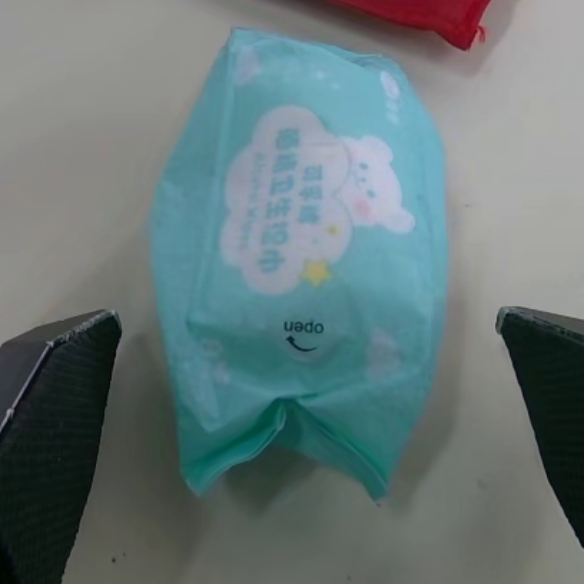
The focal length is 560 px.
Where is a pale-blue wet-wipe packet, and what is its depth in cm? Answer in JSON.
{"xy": [299, 246], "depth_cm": 9.2}
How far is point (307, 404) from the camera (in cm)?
8.3
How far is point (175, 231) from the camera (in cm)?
10.1
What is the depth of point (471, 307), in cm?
11.2
